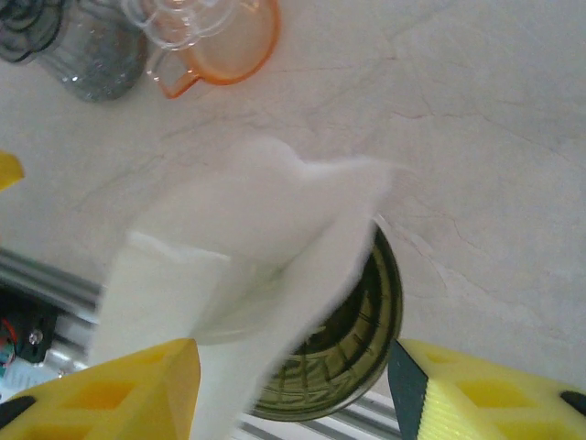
The camera depth at the spot at [307, 112] is 32 cm.
From the viewpoint of this photo, the spot at [55, 249] is 40 cm away.
The range from the camera to the spot at [432, 169] is 30 cm.
Measured point to point, the spot at [469, 331] and the spot at [163, 345] are 28 cm apart.
The camera depth at the spot at [469, 331] is 29 cm.
